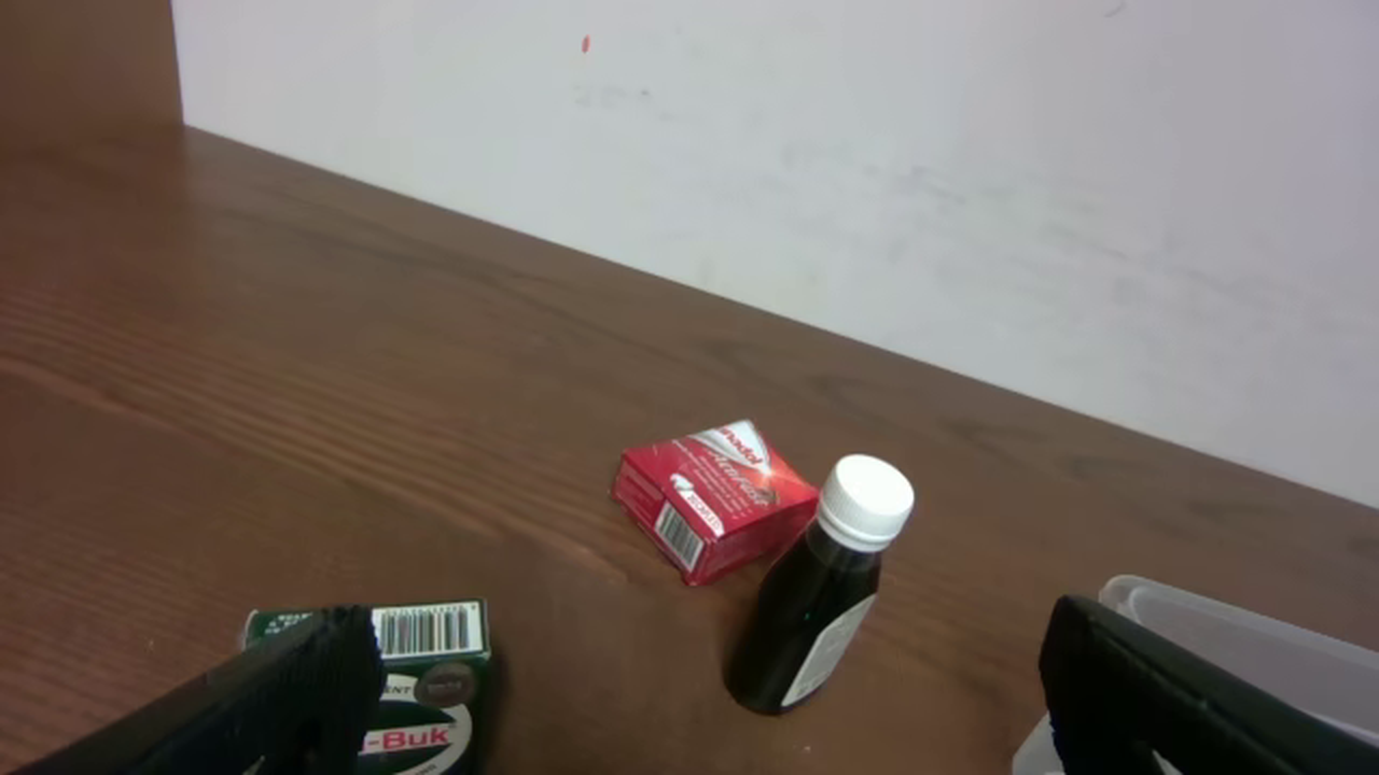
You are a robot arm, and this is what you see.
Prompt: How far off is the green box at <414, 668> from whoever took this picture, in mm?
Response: 201 mm

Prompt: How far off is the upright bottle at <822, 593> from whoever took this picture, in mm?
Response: 256 mm

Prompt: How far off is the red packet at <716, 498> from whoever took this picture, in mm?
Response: 333 mm

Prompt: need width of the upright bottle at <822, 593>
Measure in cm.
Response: 3.9 cm

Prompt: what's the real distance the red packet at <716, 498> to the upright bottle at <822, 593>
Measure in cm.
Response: 8.8 cm

